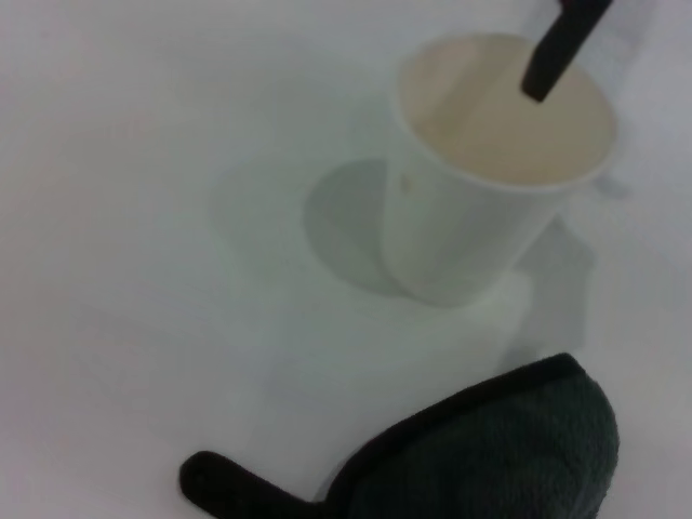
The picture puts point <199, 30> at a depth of 32.7 cm.
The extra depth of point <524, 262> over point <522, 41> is 5.3 cm.
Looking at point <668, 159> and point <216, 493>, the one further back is point <668, 159>.
